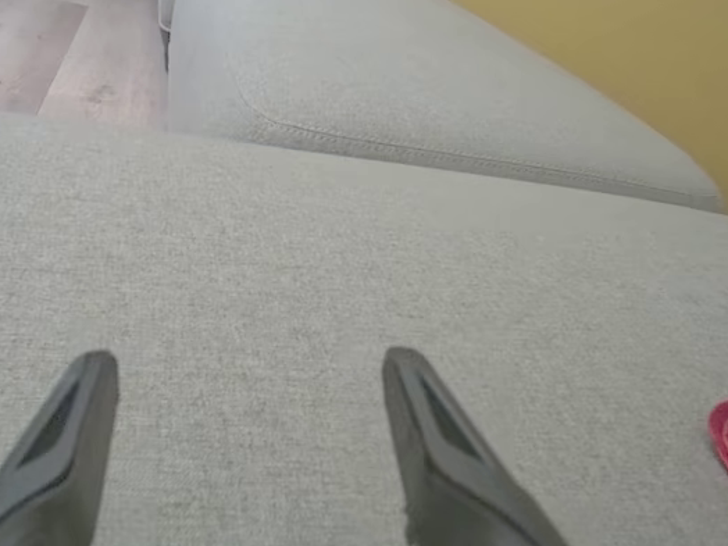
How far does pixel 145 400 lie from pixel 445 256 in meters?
0.18

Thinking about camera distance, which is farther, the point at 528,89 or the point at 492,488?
the point at 528,89

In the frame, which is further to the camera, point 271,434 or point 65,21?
point 65,21

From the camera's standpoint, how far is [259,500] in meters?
0.18

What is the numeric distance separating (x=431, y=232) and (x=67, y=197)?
0.18 m

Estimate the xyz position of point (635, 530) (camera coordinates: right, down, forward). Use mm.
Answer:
(82, 79, 217)

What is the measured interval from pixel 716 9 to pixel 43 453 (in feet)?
3.37

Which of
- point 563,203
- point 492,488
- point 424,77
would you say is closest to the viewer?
point 492,488

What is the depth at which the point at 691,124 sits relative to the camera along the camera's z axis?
0.92m

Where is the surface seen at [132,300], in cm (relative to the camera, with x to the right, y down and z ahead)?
(-8.3, 1.0, 23.8)

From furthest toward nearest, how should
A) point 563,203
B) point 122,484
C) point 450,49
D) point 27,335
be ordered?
point 450,49, point 563,203, point 27,335, point 122,484

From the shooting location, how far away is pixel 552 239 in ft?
1.27

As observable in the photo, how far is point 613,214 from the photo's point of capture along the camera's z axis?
46.8cm

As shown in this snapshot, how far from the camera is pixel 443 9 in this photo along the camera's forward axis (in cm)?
122.2

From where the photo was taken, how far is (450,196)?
16.33 inches

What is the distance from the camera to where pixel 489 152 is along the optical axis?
0.69m

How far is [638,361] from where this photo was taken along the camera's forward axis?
297 millimetres

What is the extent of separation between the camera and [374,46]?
822 millimetres

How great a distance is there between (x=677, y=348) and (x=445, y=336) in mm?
113

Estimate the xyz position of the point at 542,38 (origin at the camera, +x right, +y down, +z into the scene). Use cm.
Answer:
(30.4, -40.7, 127.6)

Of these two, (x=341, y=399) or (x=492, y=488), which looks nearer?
(x=492, y=488)

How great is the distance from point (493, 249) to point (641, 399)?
10.8 centimetres

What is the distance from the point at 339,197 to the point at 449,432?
0.28 metres
